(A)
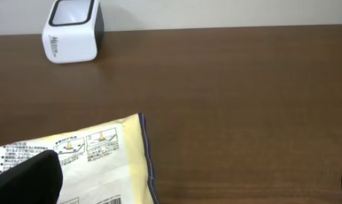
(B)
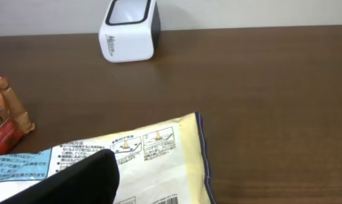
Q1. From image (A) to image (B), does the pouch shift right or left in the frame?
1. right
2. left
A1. 1

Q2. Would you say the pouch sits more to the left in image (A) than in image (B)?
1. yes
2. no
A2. 1

